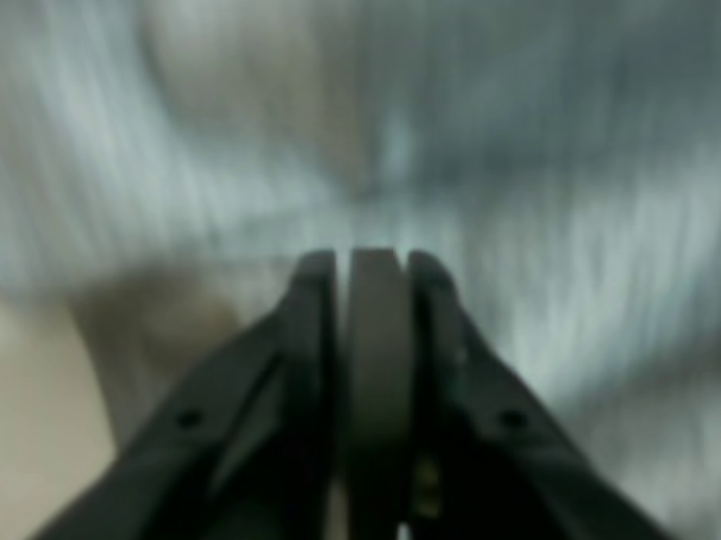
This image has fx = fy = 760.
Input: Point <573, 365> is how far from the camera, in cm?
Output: 11.9
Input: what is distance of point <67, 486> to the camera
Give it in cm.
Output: 15.9
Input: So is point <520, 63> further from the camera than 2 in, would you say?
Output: yes
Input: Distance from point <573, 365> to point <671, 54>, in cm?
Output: 5.1
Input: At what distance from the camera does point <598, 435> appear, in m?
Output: 0.120
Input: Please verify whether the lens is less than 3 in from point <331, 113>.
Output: no
